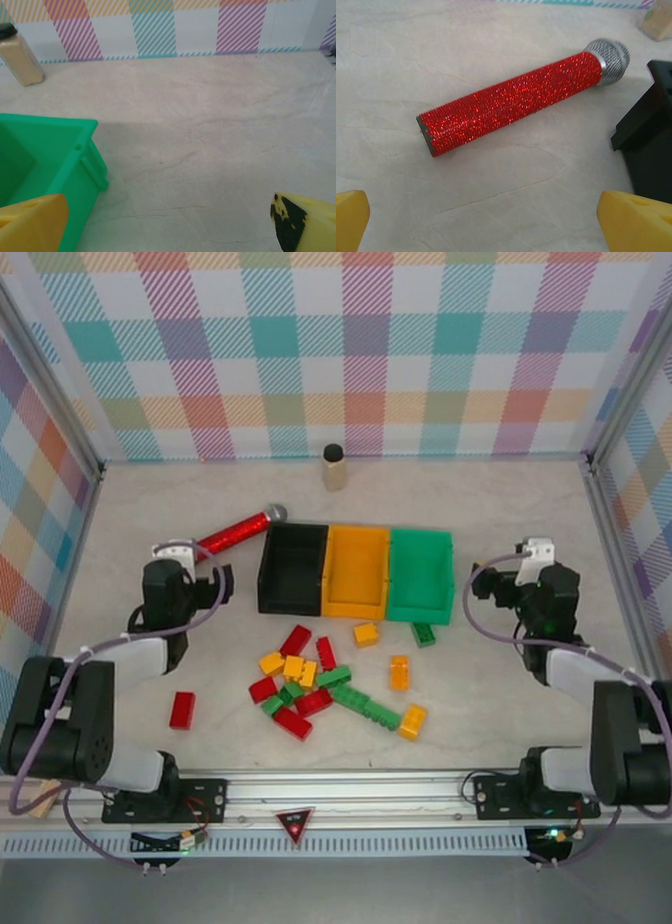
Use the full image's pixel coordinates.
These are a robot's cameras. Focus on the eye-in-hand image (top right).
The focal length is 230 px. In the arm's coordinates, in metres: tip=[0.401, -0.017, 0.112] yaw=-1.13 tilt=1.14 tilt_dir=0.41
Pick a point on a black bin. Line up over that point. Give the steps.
Black bin: at (651, 134)
Spot straight below the gripper: (476, 248)
Error right in the picture ~ 0.131 m
Error up in the picture ~ 0.067 m
Picture right, in the arm's axes = (cos(yaw), sin(yaw)) = (cos(-1.13), sin(-1.13)) = (0.427, -0.904)
Picture up, in the arm's axes = (-sin(yaw), cos(yaw)) = (0.904, 0.427)
Move = error right * picture right + error up * picture up = 0.131 * (0.427, -0.904) + 0.067 * (0.904, 0.427) = (0.117, -0.090) m
Goal = tip + move = (0.401, -0.017) + (0.117, -0.090) = (0.518, -0.107) m
Length of the move = sqrt(0.117**2 + (-0.090)**2) = 0.148 m
Lined up before moving (within 0.02 m)? 0.148 >= 0.02, so no
